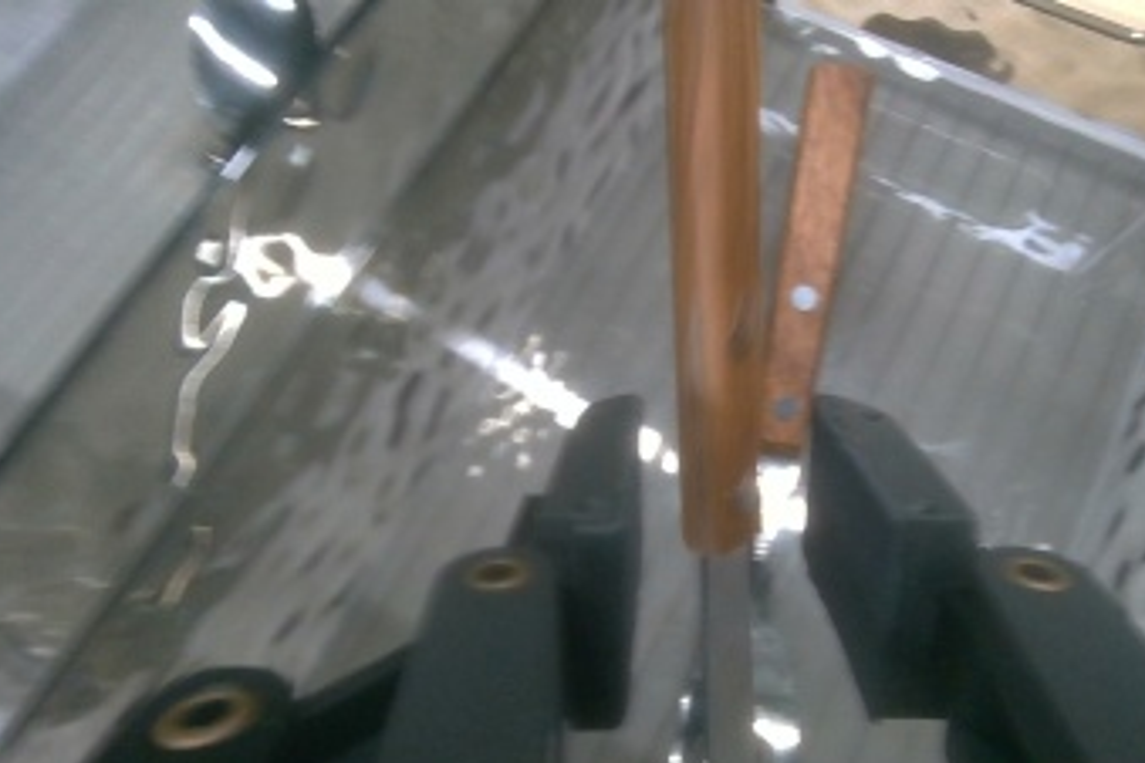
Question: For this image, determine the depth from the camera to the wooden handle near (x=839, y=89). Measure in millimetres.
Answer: 181 millimetres, roughly.

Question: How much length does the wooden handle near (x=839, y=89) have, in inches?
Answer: Around 3.9 inches, longest side.

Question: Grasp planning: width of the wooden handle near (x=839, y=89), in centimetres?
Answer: Close to 1.3 centimetres.

